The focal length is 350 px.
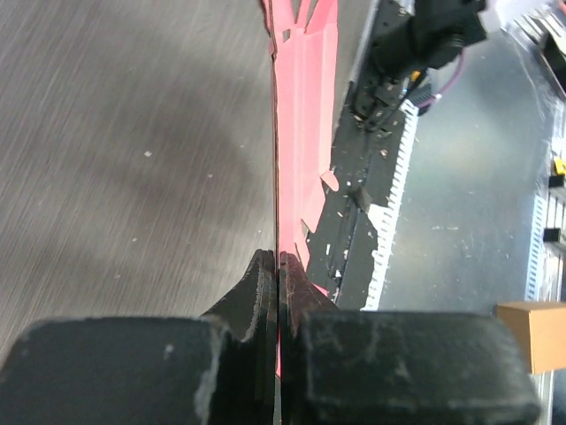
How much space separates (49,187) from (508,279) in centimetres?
67.6

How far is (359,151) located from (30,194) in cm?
35.6

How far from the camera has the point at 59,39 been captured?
0.296 meters

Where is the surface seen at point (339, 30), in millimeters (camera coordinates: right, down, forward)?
(73, -243, 456)

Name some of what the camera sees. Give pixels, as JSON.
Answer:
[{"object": "card", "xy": [300, 106]}]

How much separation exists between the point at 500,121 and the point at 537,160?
0.139 m

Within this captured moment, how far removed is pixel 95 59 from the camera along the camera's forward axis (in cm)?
30.8

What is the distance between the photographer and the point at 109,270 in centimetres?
30.0

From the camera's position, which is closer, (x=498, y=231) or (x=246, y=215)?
(x=246, y=215)

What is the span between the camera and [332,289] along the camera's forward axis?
0.411 metres

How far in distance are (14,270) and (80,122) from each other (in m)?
0.131

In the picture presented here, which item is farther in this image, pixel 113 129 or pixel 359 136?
pixel 359 136

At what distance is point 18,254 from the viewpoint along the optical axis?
269 mm

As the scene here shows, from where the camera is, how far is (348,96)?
452 millimetres

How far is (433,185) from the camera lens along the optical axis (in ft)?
1.711

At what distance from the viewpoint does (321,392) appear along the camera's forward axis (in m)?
0.031

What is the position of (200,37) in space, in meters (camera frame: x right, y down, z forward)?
(-0.087, -0.184, 0.359)

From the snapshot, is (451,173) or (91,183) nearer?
(91,183)
